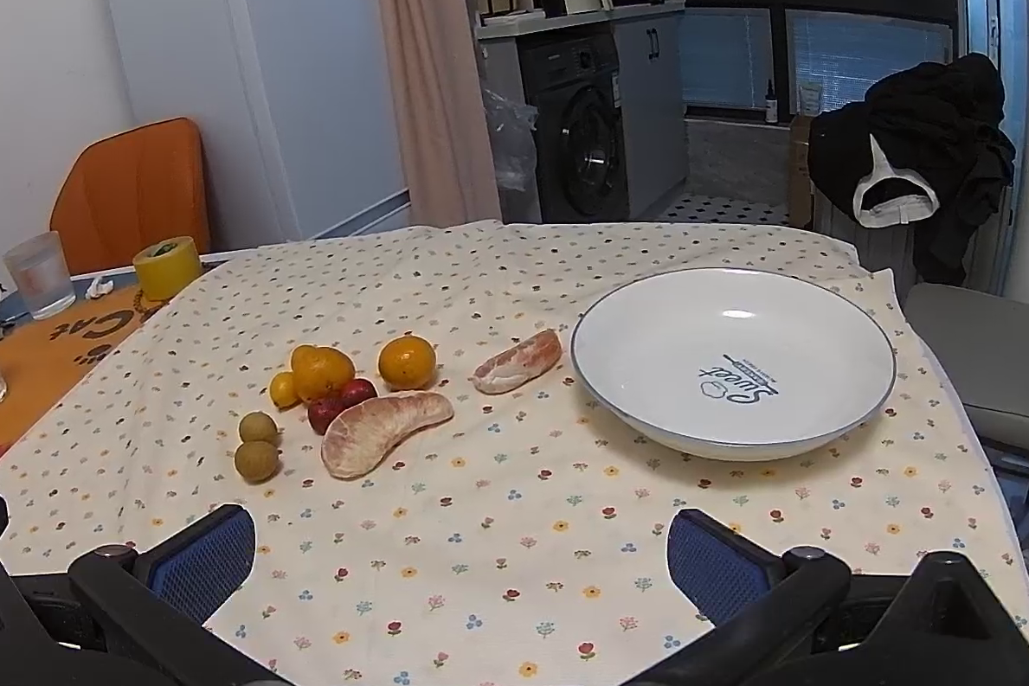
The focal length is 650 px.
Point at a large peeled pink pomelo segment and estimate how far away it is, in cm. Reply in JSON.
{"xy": [384, 432], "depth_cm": 40.0}
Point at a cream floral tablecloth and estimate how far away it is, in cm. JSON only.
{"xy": [484, 566], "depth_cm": 31.1}
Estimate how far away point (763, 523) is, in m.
0.297
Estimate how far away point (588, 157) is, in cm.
203.2
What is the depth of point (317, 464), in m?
0.400
